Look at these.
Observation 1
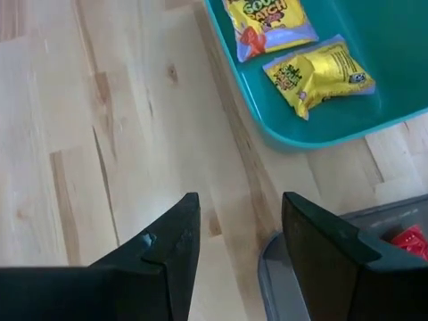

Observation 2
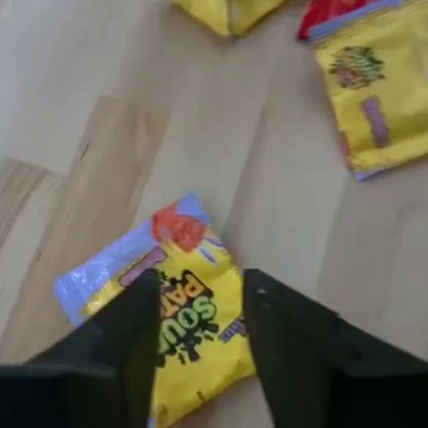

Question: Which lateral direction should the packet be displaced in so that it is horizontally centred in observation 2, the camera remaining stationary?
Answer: Left

